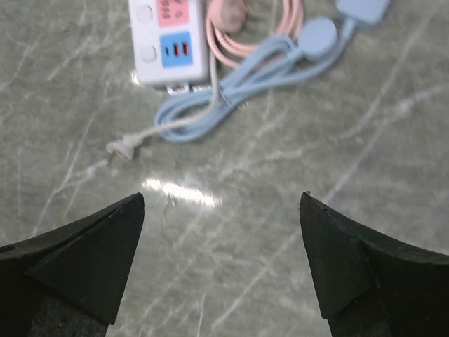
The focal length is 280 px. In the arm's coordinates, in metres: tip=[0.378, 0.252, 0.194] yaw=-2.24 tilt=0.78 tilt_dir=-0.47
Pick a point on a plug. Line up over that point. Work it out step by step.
Plug: at (226, 14)
Spot straight below the gripper: (255, 165)
Offset right in the image ≈ -0.028 m
Offset up in the image ≈ 0.158 m
Image right, in the arm's axes = (cos(yaw), sin(yaw)) = (cos(-2.24), sin(-2.24)) = (-0.620, -0.784)
Image up, in the arm's axes = (-sin(yaw), cos(yaw)) = (0.784, -0.620)
Move = offset right · image right + offset up · image up = -0.028 · (-0.620, -0.784) + 0.158 · (0.784, -0.620) = (0.141, -0.076) m
Target = tip + move = (0.378, 0.252) + (0.141, -0.076) = (0.519, 0.176) m
Distance to move = √(0.141² + (-0.076)²) = 0.160 m
Lined up before moving (within 0.02 m)? 0.160 ≥ 0.02, so no
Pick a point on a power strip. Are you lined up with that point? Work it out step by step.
Power strip: at (167, 27)
Spot straight below the gripper: (255, 165)
Offset right in the image ≈ -0.092 m
Offset up in the image ≈ 0.148 m
Image right, in the arm's axes = (cos(yaw), sin(yaw)) = (cos(-2.24), sin(-2.24)) = (-0.620, -0.784)
Image up, in the arm's axes = (-sin(yaw), cos(yaw)) = (0.784, -0.620)
Move = offset right · image right + offset up · image up = -0.092 · (-0.620, -0.784) + 0.148 · (0.784, -0.620) = (0.173, -0.020) m
Target = tip + move = (0.378, 0.252) + (0.173, -0.020) = (0.551, 0.232) m
Distance to move = √(0.173² + (-0.020)²) = 0.174 m
Lined up (within 0.02 m)? 0.174 ≥ 0.02, so no
